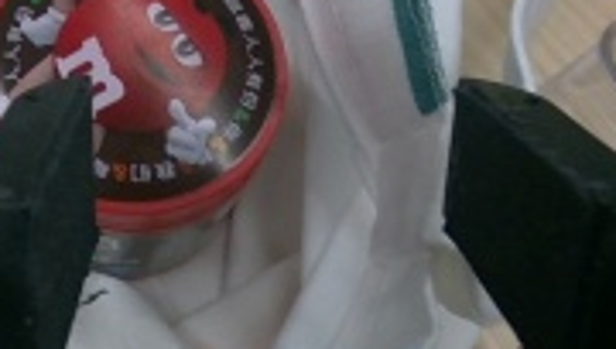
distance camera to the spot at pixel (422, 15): 6.0 inches.
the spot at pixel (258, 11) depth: 6.3 inches.
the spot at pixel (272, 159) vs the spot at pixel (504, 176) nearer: The spot at pixel (504, 176).
